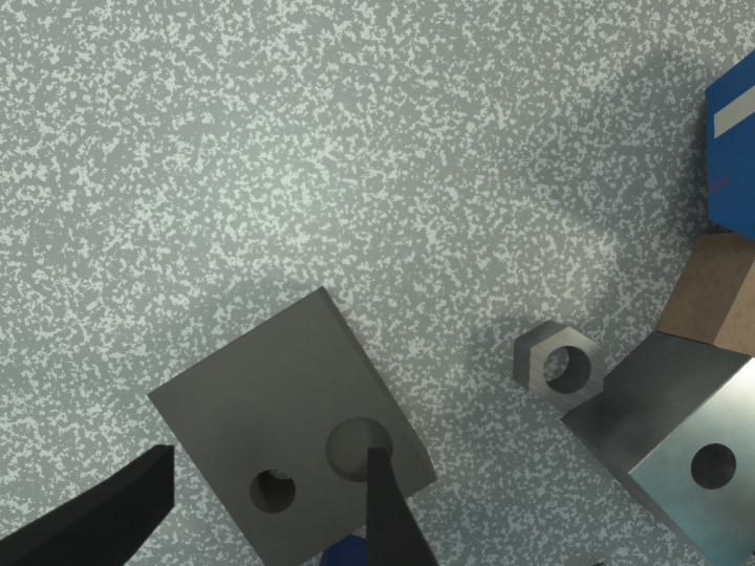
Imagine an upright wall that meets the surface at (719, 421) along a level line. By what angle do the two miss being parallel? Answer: approximately 90°
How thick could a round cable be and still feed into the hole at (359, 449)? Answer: approximately 3 cm
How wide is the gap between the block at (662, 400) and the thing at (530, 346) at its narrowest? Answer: approximately 1 cm
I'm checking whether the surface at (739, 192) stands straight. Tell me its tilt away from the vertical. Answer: approximately 0°
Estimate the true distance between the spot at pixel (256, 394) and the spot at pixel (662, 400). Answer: approximately 19 cm
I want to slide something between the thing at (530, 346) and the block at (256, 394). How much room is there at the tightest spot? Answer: approximately 6 cm
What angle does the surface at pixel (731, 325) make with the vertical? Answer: approximately 90°
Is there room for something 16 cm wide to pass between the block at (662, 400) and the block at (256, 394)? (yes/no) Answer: no
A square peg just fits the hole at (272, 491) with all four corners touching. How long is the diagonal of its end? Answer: approximately 2 cm
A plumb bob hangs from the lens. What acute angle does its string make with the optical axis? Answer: approximately 5°
